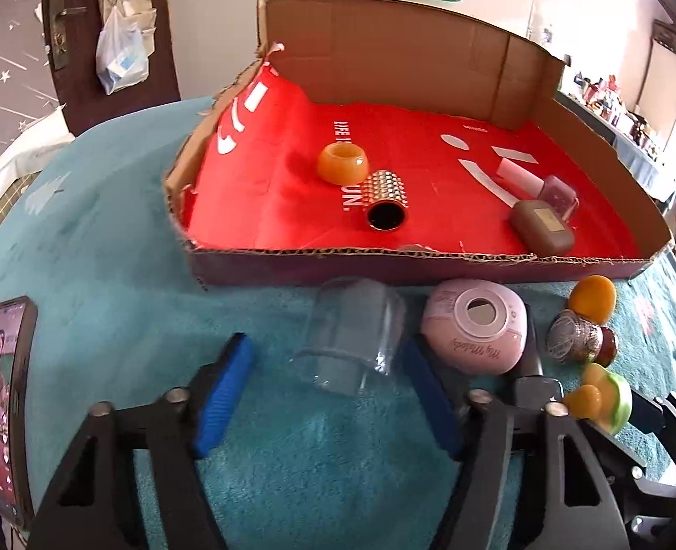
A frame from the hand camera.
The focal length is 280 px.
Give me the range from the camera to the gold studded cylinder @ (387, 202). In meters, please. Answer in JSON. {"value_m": 0.150}
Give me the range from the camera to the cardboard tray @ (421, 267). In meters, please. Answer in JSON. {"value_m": 0.113}
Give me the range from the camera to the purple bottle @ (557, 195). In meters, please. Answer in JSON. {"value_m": 0.171}
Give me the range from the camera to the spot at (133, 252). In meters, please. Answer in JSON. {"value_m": 0.147}
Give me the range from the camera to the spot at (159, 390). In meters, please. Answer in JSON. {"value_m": 0.102}
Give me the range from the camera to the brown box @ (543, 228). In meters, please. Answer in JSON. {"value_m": 0.155}
